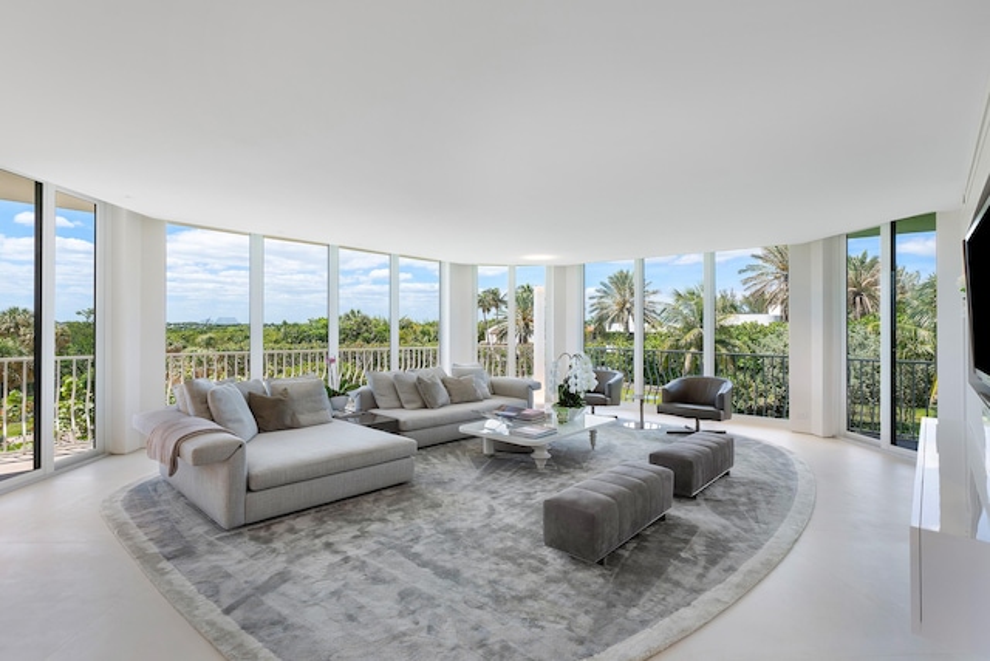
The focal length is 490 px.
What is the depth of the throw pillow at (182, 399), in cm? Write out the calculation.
Endpoints: (180, 383), (187, 414)
Actual size ≈ 25.7 cm
Apparent size = √((187 - 180)² + (414 - 383)²) = 32 px
Depth = focal length · actual size / apparent size = 490 · 25.7 / 32 = 393.5 cm
